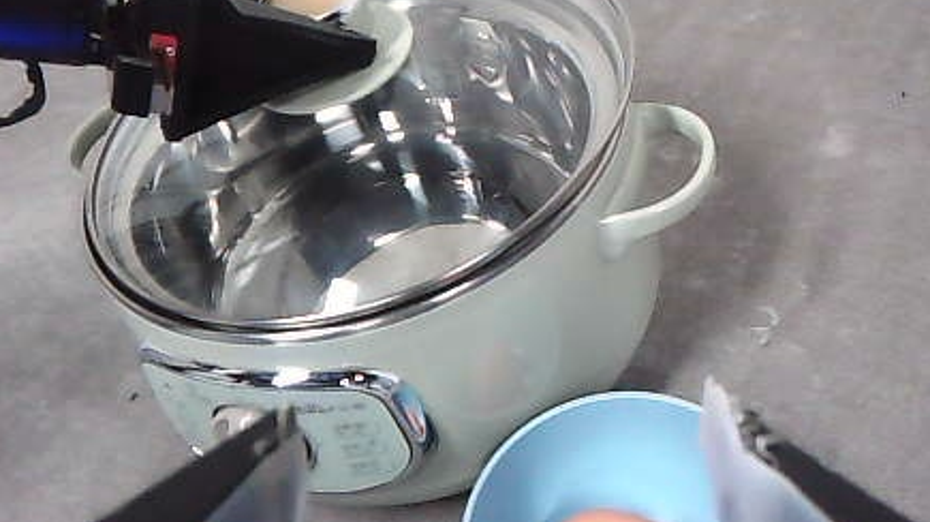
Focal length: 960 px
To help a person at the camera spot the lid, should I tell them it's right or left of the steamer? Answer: left
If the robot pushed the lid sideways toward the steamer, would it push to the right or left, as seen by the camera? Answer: right
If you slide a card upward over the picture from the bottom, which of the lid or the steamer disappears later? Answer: the lid
